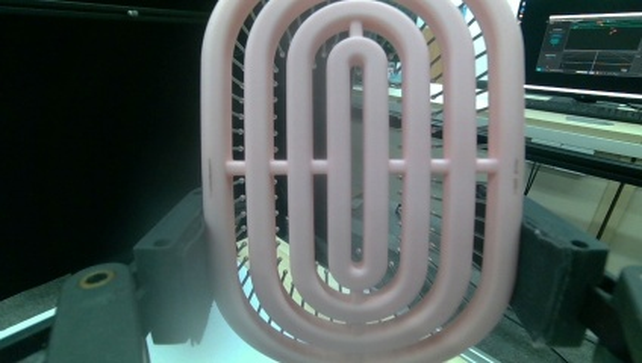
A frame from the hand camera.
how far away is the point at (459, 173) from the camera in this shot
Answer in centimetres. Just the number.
7.1
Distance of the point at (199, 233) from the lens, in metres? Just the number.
0.074
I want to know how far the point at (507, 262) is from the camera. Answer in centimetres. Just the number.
7.6
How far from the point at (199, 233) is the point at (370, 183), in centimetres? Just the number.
4.0
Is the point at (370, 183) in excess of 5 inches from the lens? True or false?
false
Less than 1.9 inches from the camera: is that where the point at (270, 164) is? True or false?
false
